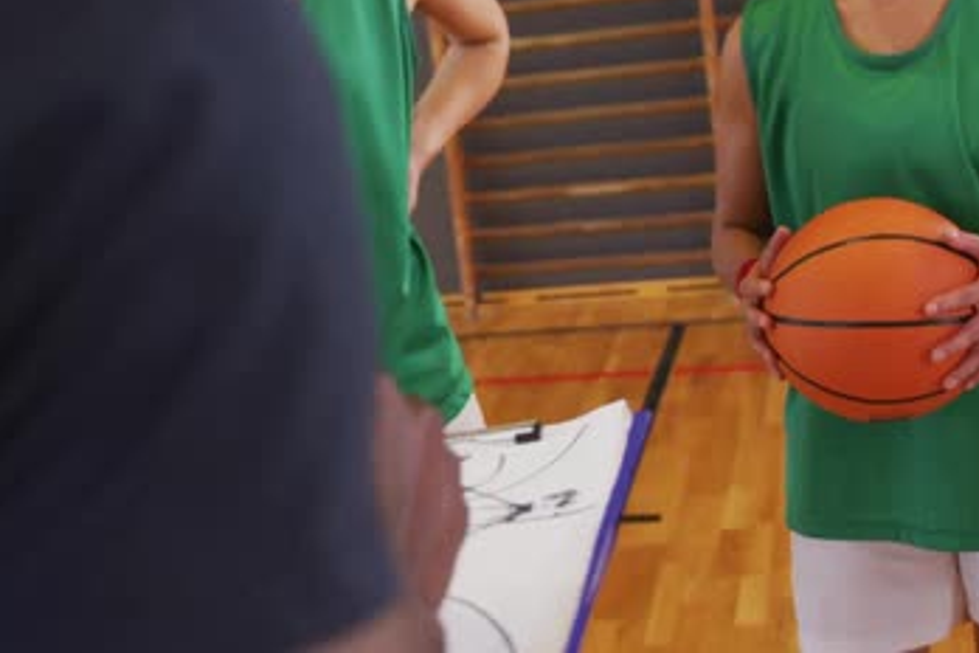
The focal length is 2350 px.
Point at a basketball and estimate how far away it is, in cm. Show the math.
Position in the image: (867, 308)
Edges: (856, 417), (876, 198)
Size in pixels = sqrt((876 - 856)**2 + (417 - 198)**2) = 220 px
Actual size ~ 23.8 cm
Distance from the camera = focal length * actual size / size in pixels = 2350 * 23.8 / 220 = 254.2 cm
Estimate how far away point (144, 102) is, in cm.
119.8
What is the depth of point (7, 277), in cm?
120.3
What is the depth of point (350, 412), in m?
1.231
